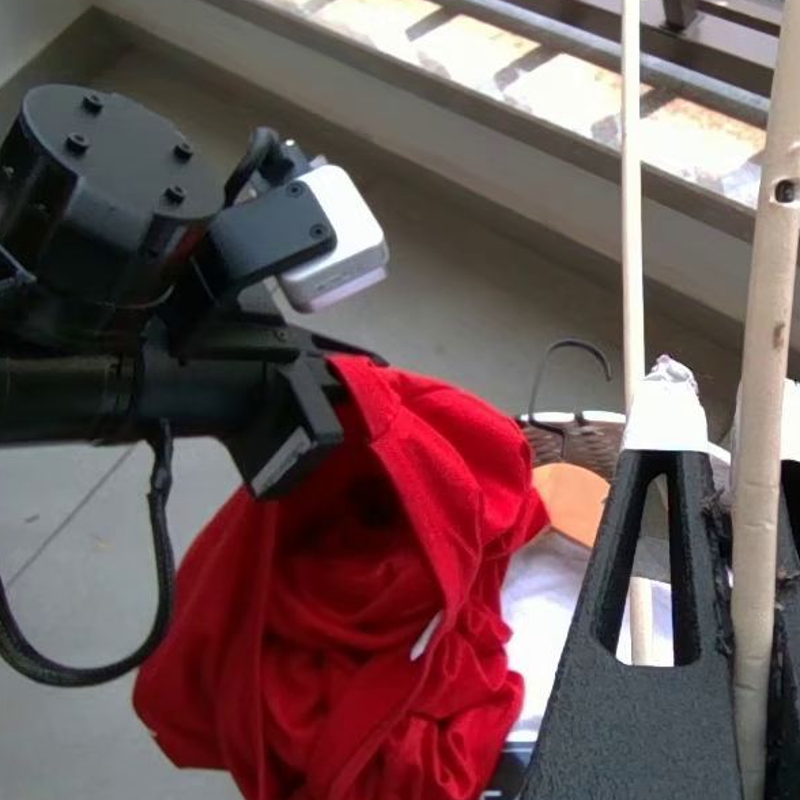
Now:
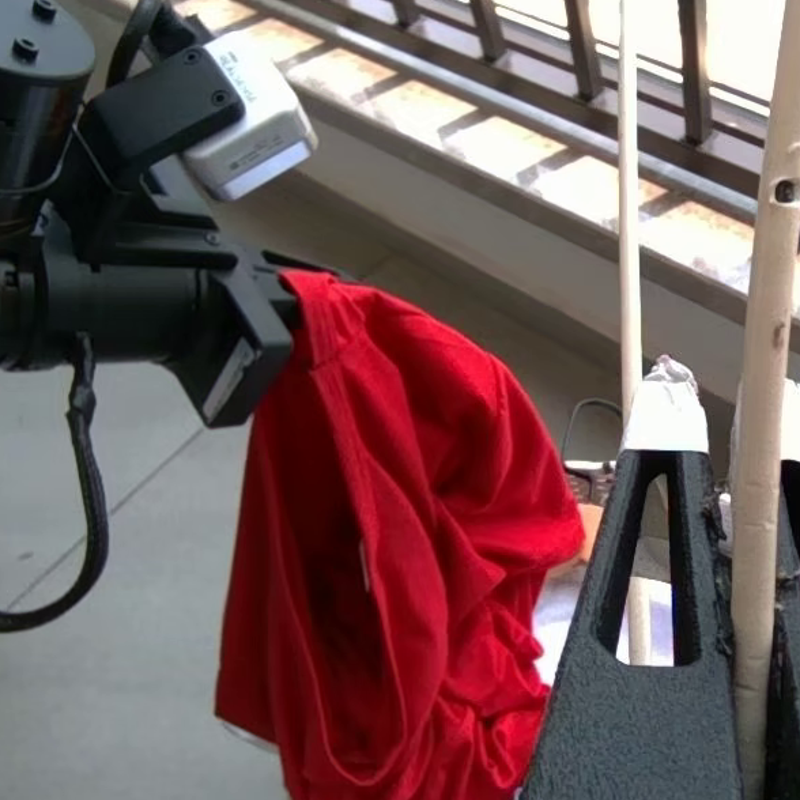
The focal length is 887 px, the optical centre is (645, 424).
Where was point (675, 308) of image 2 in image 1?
[669, 222]
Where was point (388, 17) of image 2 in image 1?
out of view
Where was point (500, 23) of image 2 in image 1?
out of view
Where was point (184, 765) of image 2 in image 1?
hidden
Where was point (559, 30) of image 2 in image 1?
out of view
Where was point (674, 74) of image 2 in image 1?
out of view
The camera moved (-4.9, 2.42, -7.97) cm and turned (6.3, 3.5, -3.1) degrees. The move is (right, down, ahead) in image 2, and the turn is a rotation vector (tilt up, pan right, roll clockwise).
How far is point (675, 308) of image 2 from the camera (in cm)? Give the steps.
In image 1: (669, 222)
Lens distortion: small
With the camera's turn undone = (669, 222) rotated by (-6.3, -3.5, 3.1) degrees = (623, 323)
Disparity in x = 623 - 675 = -52 px
Pixels from centre = 623 - 645 = -22 px
Depth = (focal length × move right - pixels from centre × move ahead) / disparity = (887 × (-4.9) - (-22) × (-7.97)) / (-52) = (-4346.3 - 175.34) / (-52) = -4521.64 / (-52) = 87.0 cm
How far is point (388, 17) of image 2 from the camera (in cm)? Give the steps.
In image 1: out of view, so can't triangulate
Depth ≈ 97.1 cm
